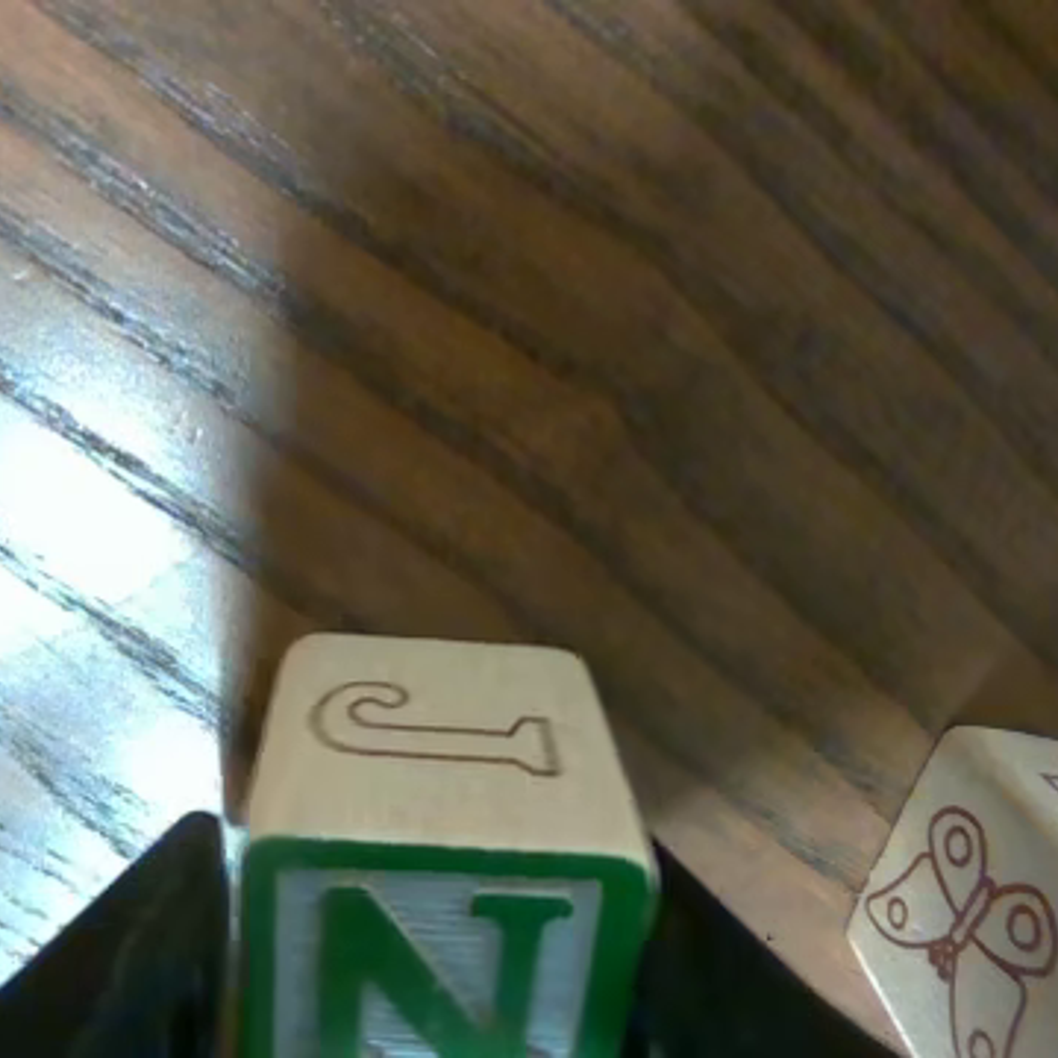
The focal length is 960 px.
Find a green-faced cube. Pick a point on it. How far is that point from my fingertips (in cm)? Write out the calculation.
Where the fingertips would meet: pixel (389, 867), depth ≈ 9.5 cm
Green-faced cube: pixel (445, 871), depth ≈ 6.7 cm
Forward = object depth - fingertip depth = 6.7 - 9.5 = -2.8 cm
Right of the fingertips ≈ 0.4 cm
Down from the fingertips ≈ -1.0 cm
Straight-line distance = √(forward² + right² + down²) = √((-2.8)² + 0.4² + (-1.0)²) = 3.0 cm
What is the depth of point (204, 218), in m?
0.080
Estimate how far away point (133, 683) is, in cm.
9.6
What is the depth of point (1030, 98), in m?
0.076
